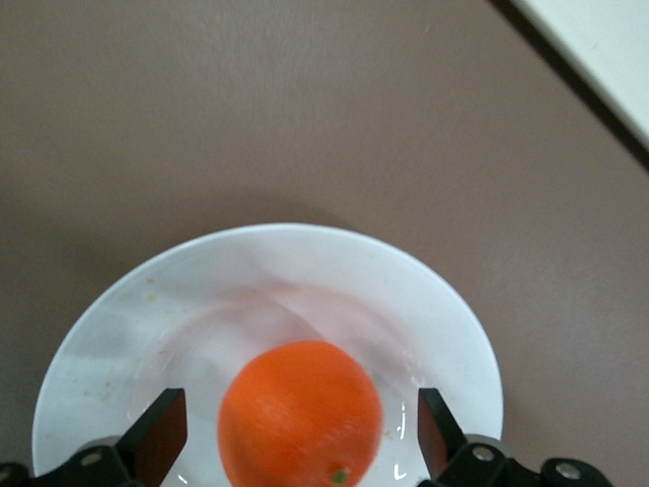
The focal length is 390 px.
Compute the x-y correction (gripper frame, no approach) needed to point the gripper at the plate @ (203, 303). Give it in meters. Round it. It's 0.05 meters to the left and 0.03 meters up in the gripper's frame.
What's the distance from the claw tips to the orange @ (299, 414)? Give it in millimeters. Roughly 12 millimeters.
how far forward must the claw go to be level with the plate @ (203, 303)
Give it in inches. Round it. Roughly 1 inch.
